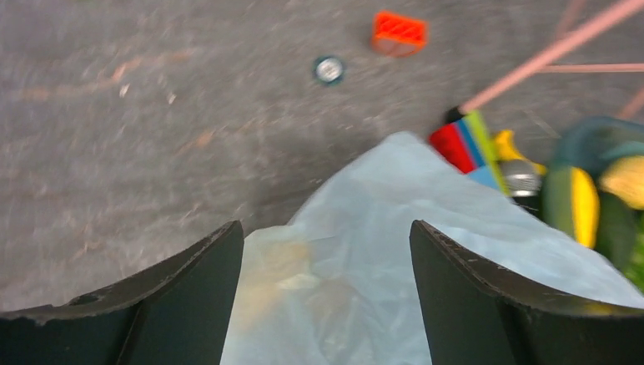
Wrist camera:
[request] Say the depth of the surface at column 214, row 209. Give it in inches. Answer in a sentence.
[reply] The surface at column 214, row 209 sits 15.1 inches from the camera.
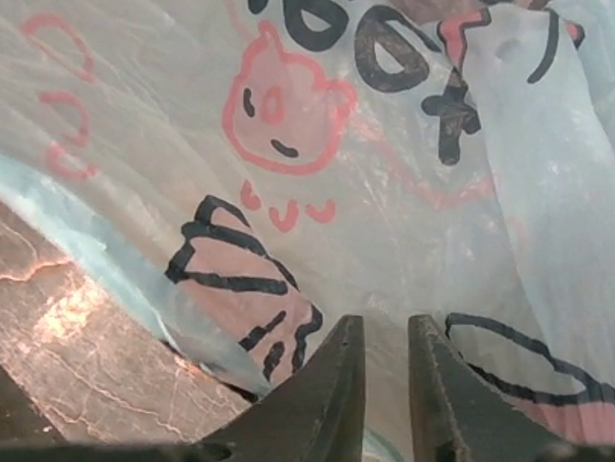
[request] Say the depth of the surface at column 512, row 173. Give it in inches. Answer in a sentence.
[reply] The surface at column 512, row 173 sits 6.7 inches from the camera.
